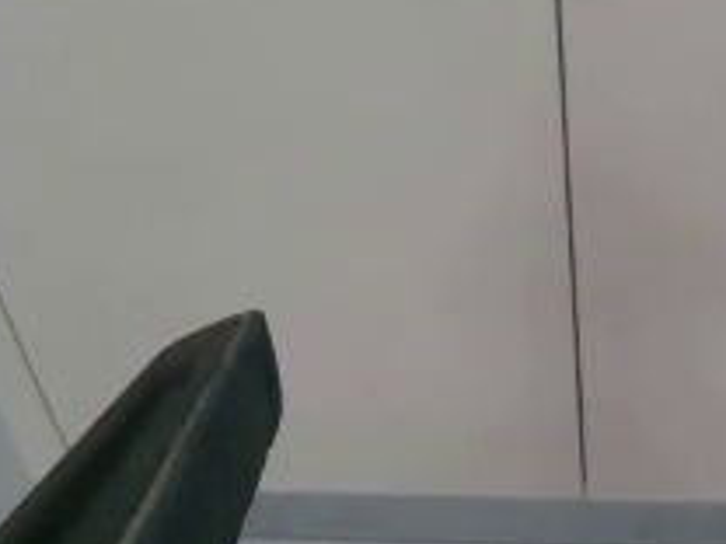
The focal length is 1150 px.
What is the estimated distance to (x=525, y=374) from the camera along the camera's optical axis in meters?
0.781

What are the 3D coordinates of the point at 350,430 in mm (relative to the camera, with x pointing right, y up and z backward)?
(-8, -114, -840)

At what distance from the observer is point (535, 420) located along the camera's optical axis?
0.802m

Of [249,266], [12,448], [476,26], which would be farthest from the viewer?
[12,448]

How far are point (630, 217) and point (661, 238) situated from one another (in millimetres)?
24

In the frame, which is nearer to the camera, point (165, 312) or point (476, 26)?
point (476, 26)

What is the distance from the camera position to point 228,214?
0.749 m

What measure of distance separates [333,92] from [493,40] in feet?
0.324

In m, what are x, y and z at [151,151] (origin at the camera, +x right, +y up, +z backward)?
(-0.120, 0.069, -0.734)

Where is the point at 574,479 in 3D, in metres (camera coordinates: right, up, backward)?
(0.153, -0.152, -0.829)

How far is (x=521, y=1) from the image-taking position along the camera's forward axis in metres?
0.636

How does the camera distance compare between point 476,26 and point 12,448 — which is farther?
point 12,448

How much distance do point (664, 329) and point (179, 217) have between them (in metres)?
0.313

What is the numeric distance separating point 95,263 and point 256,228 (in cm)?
11.0

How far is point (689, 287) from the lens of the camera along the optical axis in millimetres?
714

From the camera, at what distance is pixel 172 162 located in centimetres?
73.4

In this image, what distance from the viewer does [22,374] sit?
854 millimetres

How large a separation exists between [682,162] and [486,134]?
0.380 feet

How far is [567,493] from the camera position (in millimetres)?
837

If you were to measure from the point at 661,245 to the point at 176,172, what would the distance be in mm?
296

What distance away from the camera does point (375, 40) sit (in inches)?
26.18

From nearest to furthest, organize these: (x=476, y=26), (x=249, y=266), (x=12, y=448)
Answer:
(x=476, y=26) → (x=249, y=266) → (x=12, y=448)
